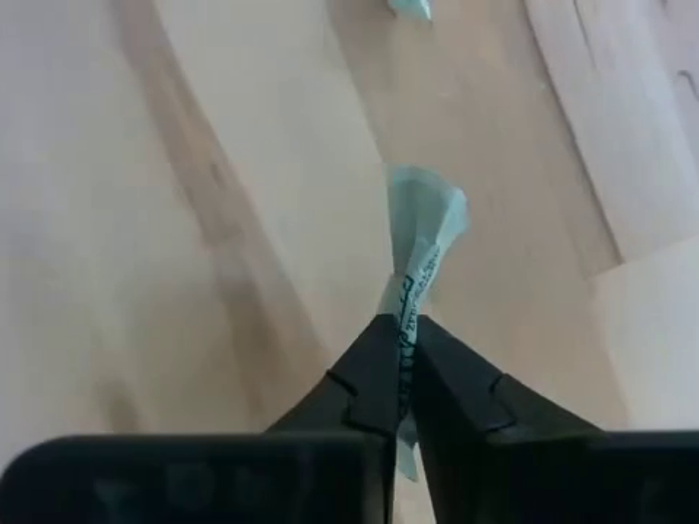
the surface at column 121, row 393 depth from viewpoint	0.13 m
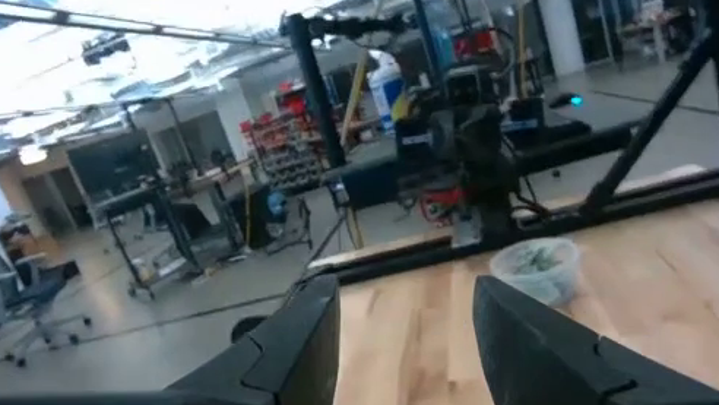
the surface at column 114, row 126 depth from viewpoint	4.71 m
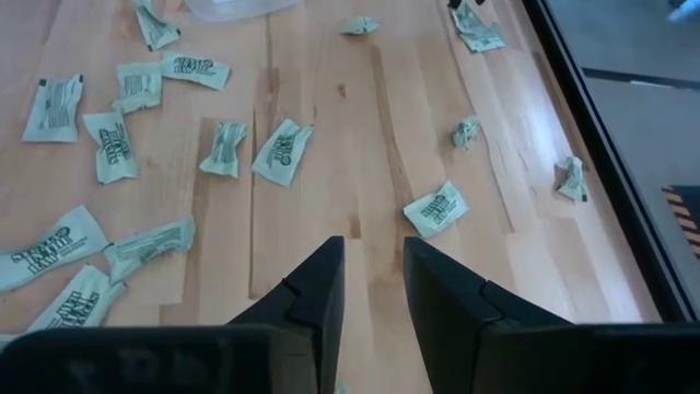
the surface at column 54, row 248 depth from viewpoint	0.23 m
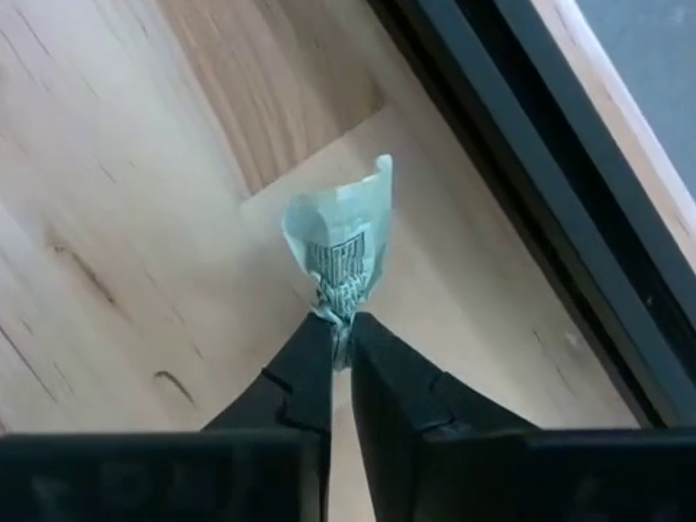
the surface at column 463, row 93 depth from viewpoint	0.11 m
